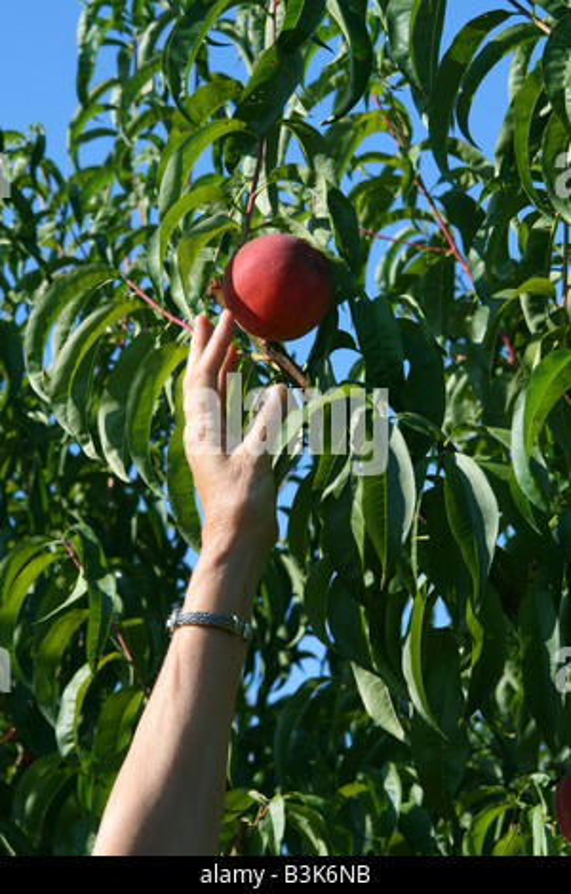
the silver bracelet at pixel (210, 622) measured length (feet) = 0.2
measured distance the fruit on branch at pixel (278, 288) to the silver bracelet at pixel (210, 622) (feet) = 0.9
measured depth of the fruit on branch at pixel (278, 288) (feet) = 4.6
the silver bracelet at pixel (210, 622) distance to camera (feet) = 4.1
